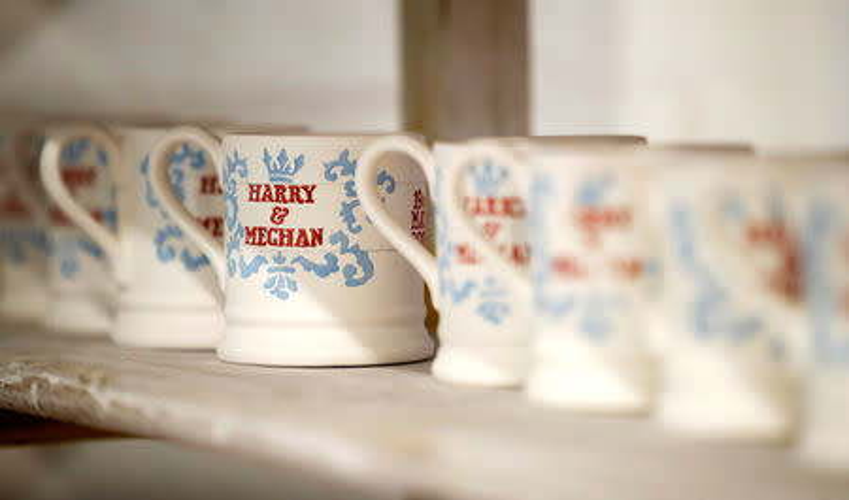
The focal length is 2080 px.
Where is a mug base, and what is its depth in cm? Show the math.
Pixel: (325, 344)
Endpoints: (217, 348), (432, 344)
Span in pixels = sqrt((432 - 217)**2 + (348 - 344)**2) = 215 px
Actual span ~ 8.4 cm
Depth = focal length * actual span / span in pixels = 2080 * 8.4 / 215 = 81.3 cm
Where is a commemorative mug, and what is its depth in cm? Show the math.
Pixel: (459, 265)
Endpoints: (440, 144), (497, 385)
Span in pixels = sqrt((497 - 440)**2 + (385 - 144)**2) = 248 px
Actual span ~ 9.0 cm
Depth = focal length * actual span / span in pixels = 2080 * 9.0 / 248 = 75.5 cm
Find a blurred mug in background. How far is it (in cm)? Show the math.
Pixel: (727, 295)
Endpoints: (715, 151), (738, 438)
Span in pixels = sqrt((738 - 715)**2 + (438 - 151)**2) = 288 px
Actual span ~ 9.1 cm
Depth = focal length * actual span / span in pixels = 2080 * 9.1 / 288 = 65.7 cm
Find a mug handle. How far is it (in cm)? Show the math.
Pixel: (172, 199)
Endpoints: (174, 129), (221, 289)
Span in pixels = sqrt((221 - 174)**2 + (289 - 129)**2) = 167 px
Actual span ~ 6.8 cm
Depth = focal length * actual span / span in pixels = 2080 * 6.8 / 167 = 84.7 cm
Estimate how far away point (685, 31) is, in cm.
98.4
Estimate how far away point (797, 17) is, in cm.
91.6
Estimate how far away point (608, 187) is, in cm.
69.0
